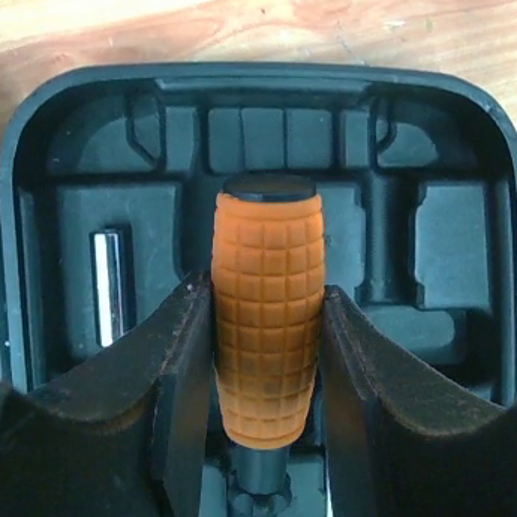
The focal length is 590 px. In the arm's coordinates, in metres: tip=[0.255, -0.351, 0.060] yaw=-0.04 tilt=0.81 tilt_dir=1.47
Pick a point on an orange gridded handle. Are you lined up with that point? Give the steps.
Orange gridded handle: pixel (267, 243)
Spot straight below the gripper: (268, 295)
Error right in the image ≈ -0.002 m
Error up in the image ≈ 0.016 m
Image right, in the arm's axes = (cos(yaw), sin(yaw)) = (cos(-0.04), sin(-0.04)) = (0.999, -0.040)
Image up, in the arm's axes = (-sin(yaw), cos(yaw)) = (0.040, 0.999)
Move = error right · image right + error up · image up = -0.002 · (0.999, -0.040) + 0.016 · (0.040, 0.999) = (-0.001, 0.016) m
Goal = tip + move = (0.255, -0.351) + (-0.001, 0.016) = (0.254, -0.335) m
Distance to move = √((-0.001)² + 0.016²) = 0.016 m
Lined up (within 0.02 m)? 0.016 < 0.02, so yes
